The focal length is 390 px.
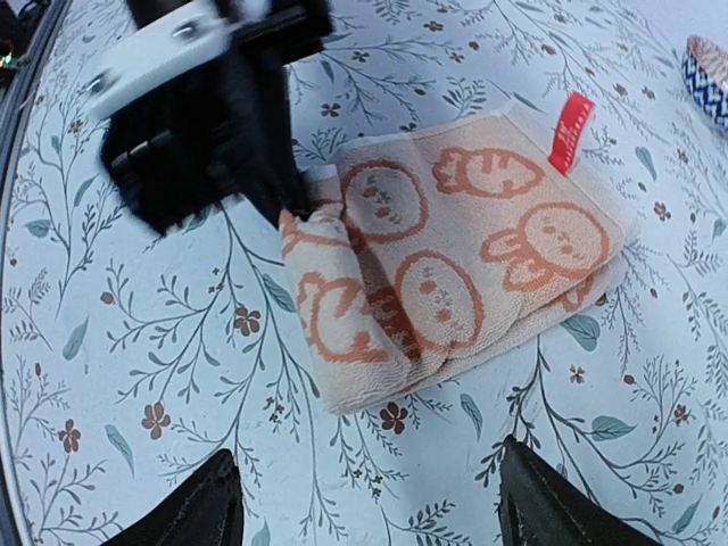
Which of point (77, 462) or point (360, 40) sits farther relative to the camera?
point (360, 40)

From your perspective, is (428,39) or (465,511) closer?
(465,511)

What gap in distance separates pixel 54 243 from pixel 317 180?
0.622ft

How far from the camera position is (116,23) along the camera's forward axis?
29.8cm

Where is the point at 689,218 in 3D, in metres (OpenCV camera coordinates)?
(0.248, -0.039, 0.223)

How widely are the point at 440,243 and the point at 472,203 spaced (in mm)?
33

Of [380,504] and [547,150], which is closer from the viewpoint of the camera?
[380,504]

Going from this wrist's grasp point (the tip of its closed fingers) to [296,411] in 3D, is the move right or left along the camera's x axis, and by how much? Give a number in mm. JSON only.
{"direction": "left", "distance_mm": 35}

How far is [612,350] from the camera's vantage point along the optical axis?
18.8 cm

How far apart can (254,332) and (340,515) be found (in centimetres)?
10.1

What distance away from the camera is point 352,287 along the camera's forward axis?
161 millimetres

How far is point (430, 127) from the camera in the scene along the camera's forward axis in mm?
229

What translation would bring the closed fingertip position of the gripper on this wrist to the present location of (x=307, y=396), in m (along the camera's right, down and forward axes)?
(-0.029, 0.009, 0.086)

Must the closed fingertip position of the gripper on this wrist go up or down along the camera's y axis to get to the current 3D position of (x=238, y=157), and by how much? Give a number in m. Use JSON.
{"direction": "up", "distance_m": 0.075}

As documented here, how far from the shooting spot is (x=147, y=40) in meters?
0.073

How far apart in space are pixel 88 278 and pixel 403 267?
19.0 cm

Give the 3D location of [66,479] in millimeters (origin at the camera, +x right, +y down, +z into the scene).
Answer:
(-172, 120, 154)

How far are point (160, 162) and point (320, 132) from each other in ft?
0.605

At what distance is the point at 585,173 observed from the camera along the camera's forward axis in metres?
0.206

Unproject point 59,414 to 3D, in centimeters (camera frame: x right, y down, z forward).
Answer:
(-17.9, 8.4, 16.7)

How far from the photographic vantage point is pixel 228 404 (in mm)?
176

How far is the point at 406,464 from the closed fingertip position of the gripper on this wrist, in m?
0.087

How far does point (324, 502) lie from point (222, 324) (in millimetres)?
103

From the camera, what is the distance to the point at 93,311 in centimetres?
19.0

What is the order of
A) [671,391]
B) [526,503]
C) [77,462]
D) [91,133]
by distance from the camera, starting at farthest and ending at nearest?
[91,133] → [671,391] → [77,462] → [526,503]

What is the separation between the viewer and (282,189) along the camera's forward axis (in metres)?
0.168

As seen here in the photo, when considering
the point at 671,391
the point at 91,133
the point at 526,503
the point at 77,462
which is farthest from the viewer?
the point at 91,133
